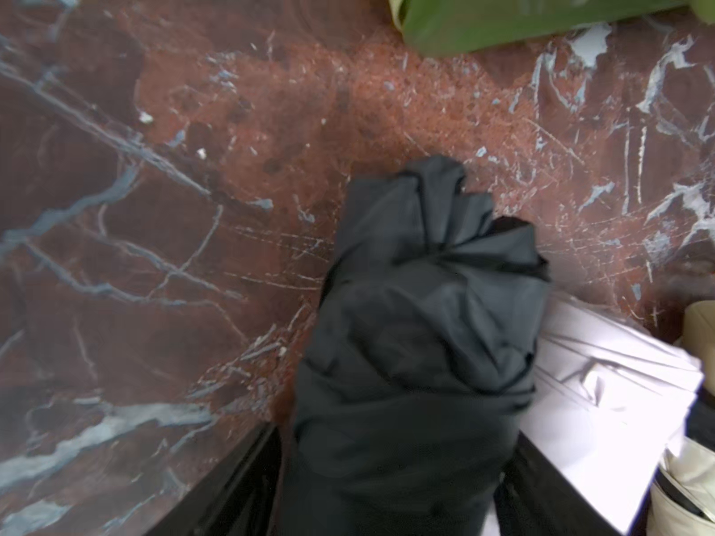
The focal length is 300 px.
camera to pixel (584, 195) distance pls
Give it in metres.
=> I'd estimate 0.122 metres.
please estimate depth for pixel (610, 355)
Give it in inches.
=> 3.2 inches, roughly.
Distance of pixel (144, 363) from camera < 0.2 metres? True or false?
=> True
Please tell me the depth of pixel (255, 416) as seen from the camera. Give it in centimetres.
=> 10.5 centimetres from the camera.
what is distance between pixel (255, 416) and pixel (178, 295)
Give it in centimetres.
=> That's roughly 4.5 centimetres.
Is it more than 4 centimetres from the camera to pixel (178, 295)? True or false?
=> True
